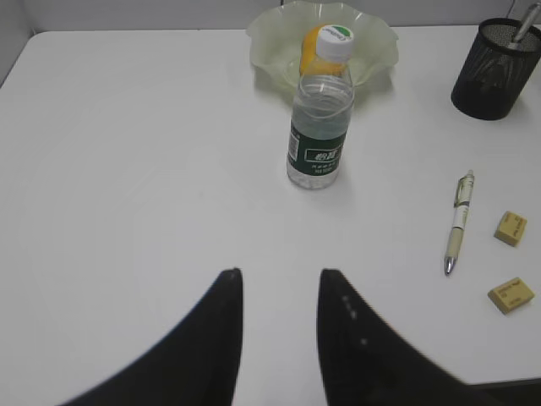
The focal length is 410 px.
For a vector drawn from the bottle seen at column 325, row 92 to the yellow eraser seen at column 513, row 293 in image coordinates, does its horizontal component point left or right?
Right.
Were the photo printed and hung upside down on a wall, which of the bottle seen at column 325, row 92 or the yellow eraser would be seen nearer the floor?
The bottle.
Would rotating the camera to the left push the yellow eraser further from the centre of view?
Yes.
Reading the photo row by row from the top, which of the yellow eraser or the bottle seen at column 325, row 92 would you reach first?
The bottle.
